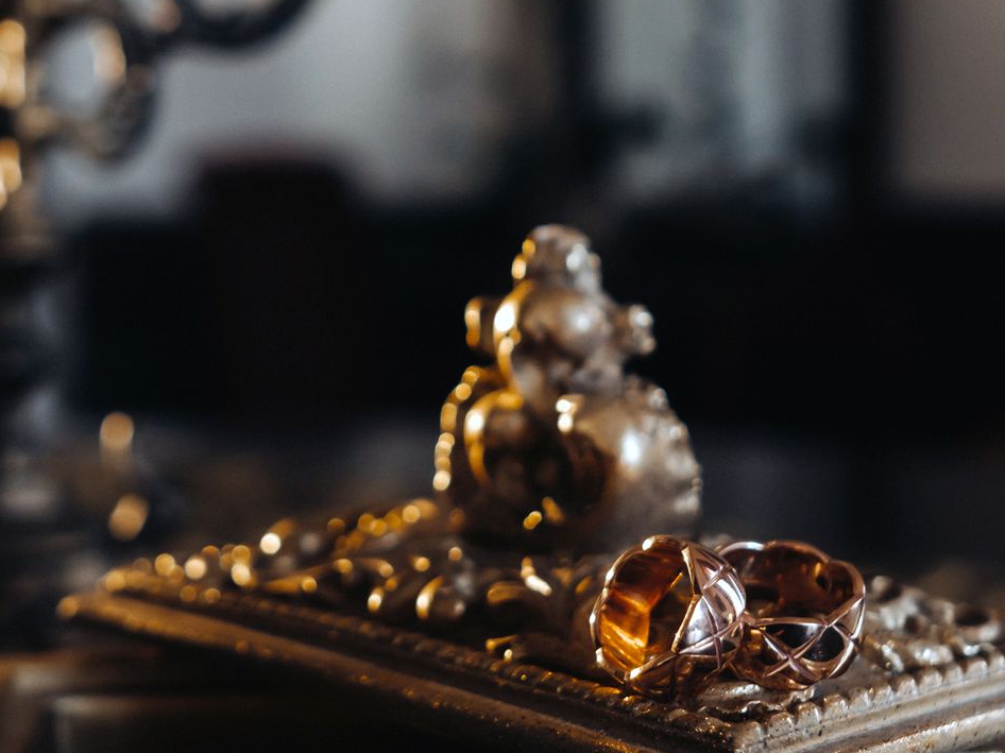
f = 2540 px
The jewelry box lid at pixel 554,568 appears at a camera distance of 38.5 centimeters.
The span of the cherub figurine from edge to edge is 3.7 centimeters.
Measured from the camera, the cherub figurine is 39.9 centimeters away.
